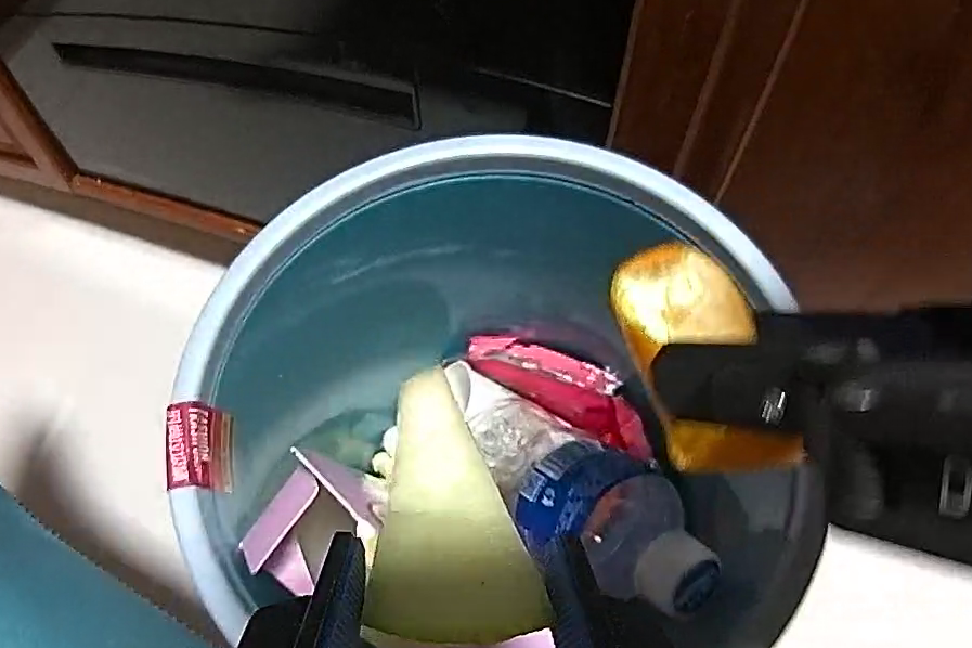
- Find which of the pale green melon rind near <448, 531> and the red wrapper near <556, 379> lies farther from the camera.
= red wrapper
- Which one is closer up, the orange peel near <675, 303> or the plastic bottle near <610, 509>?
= orange peel
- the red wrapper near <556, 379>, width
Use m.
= 0.037
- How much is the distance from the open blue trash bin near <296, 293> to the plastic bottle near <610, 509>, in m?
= 0.157
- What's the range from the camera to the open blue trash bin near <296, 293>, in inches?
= 10.5
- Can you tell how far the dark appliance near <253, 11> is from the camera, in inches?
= 14.2
